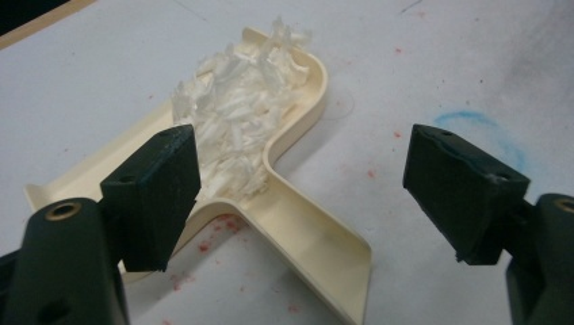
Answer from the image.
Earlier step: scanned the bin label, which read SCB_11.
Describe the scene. A cream, dustpan-like plastic tray with curved raised sides holds a pile of translucent white shreds. It sits on a pale surface marked with red specks and a blue smudge. Dark gripper fingers reach in from the left and right edges.
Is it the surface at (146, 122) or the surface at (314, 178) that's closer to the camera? surface at (314, 178)
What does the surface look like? Whitish, with red specks and a blue mark
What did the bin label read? SCB_11
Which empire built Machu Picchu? The Inca Empire
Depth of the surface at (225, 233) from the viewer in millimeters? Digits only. 151
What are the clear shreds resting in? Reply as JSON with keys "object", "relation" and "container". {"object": "clear shreds", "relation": "in", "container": "cream dustpan-like tray"}
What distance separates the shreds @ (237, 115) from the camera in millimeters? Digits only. 151
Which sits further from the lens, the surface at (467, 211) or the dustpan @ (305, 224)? dustpan @ (305, 224)
